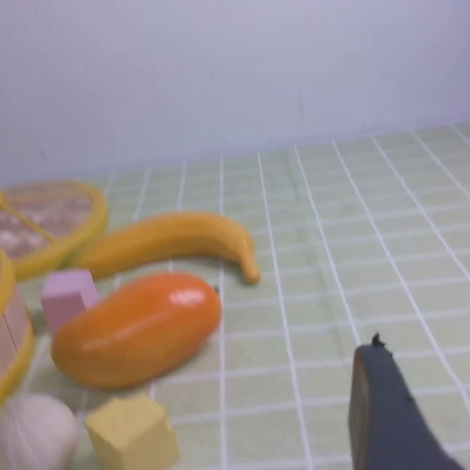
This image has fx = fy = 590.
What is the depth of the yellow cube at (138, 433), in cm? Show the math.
True size ~ 4.6 cm
Edges: (94, 449), (169, 423)
Size in the image = sqrt((169 - 94)**2 + (449 - 423)**2) = 79 px
Depth = focal length * true size / size in the image = 590 * 4.6 / 79 = 34.4 cm
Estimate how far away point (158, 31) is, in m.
0.697
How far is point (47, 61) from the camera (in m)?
0.717
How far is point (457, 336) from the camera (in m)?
0.394
